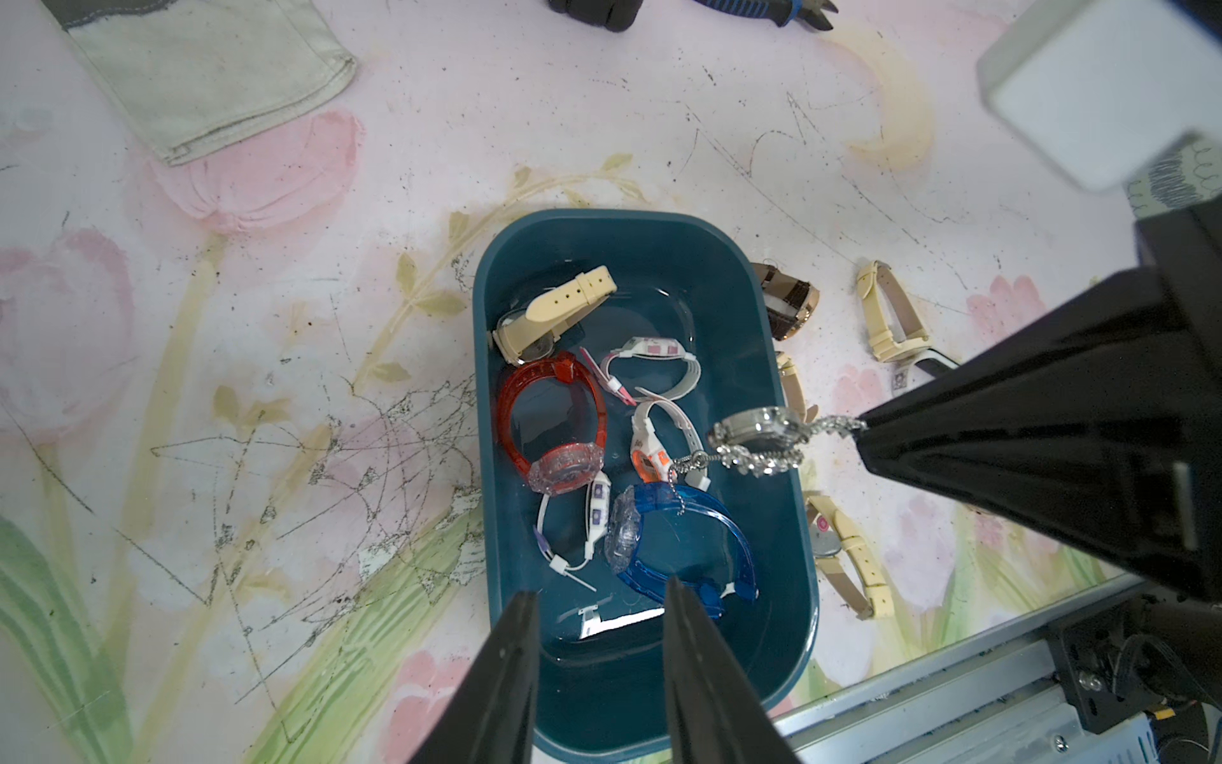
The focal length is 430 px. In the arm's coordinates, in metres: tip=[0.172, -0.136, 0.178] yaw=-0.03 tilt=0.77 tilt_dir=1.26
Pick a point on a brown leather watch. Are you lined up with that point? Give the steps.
Brown leather watch: pixel (791, 293)
Going straight down, the gripper lands at: (529, 541)
Error right in the picture ≈ 0.190 m
Error up in the picture ≈ 0.164 m
Picture right, in the arm's axes = (cos(yaw), sin(yaw)) = (cos(-0.03), sin(-0.03)) = (1.000, -0.030)
Picture up, in the arm's axes = (-sin(yaw), cos(yaw)) = (0.030, 1.000)
Move = error right · picture right + error up · picture up = 0.190 · (1.000, -0.030) + 0.164 · (0.030, 1.000) = (0.195, 0.158) m
Target = tip + move = (0.172, -0.136) + (0.195, 0.158) = (0.367, 0.022) m
Distance to move = √(0.195² + 0.158²) = 0.251 m
Lined up (within 0.02 m)? 0.251 ≥ 0.02, so no
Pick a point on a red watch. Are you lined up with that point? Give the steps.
Red watch: pixel (566, 468)
Going straight down, the gripper lands at: (529, 541)
Error right in the picture ≈ 0.013 m
Error up in the picture ≈ 0.036 m
Picture right, in the arm's axes = (cos(yaw), sin(yaw)) = (cos(-0.03), sin(-0.03)) = (1.000, -0.030)
Picture up, in the arm's axes = (-sin(yaw), cos(yaw)) = (0.030, 1.000)
Move = error right · picture right + error up · picture up = 0.013 · (1.000, -0.030) + 0.036 · (0.030, 1.000) = (0.014, 0.036) m
Target = tip + move = (0.172, -0.136) + (0.014, 0.036) = (0.186, -0.100) m
Distance to move = √(0.014² + 0.036²) = 0.039 m
Lined up (within 0.02 m)? 0.039 ≥ 0.02, so no
